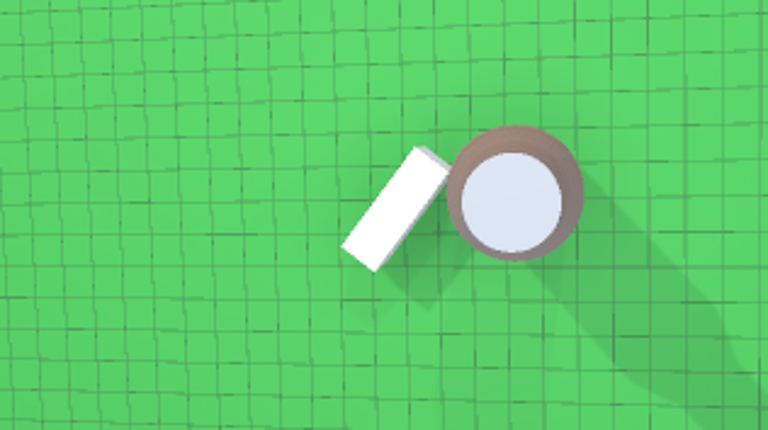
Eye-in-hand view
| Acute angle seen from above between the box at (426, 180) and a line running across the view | 53° |
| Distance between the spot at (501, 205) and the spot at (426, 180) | 4 inches |
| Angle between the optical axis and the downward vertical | 13° |
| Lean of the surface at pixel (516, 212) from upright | 90° |
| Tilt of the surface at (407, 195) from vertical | 89° |
